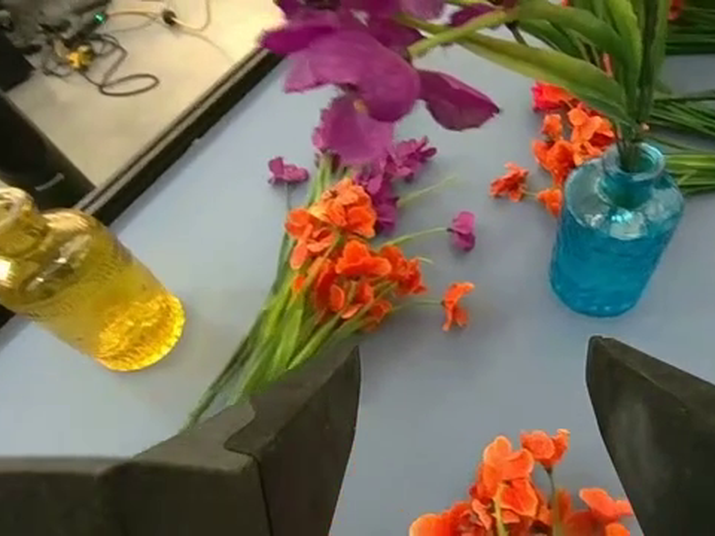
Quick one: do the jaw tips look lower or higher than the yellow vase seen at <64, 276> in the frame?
lower
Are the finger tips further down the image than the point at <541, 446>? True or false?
false
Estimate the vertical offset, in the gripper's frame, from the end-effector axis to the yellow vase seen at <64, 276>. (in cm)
down: 3.6 cm
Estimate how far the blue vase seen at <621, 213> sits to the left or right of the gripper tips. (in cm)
right: 8.8 cm
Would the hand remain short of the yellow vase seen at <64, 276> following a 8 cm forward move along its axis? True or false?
true
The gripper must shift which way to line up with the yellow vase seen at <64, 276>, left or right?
left
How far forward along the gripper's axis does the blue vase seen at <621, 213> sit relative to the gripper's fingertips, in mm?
149 mm
